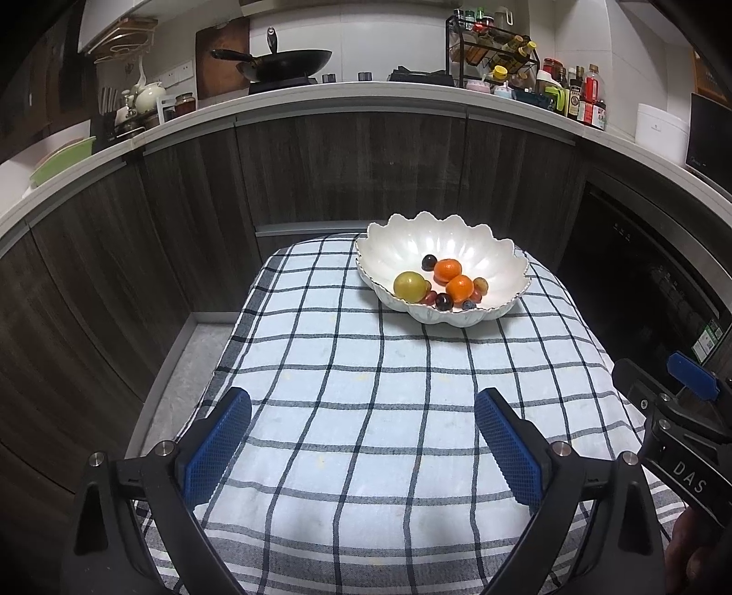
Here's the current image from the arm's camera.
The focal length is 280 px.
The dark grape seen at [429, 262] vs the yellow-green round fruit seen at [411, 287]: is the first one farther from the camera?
Yes.
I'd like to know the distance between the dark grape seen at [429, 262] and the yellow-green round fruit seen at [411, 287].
10.9 centimetres.
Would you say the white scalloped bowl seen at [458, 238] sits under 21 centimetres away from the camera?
No.
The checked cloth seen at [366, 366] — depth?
34.4 centimetres.
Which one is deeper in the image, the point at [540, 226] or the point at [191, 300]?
The point at [191, 300].
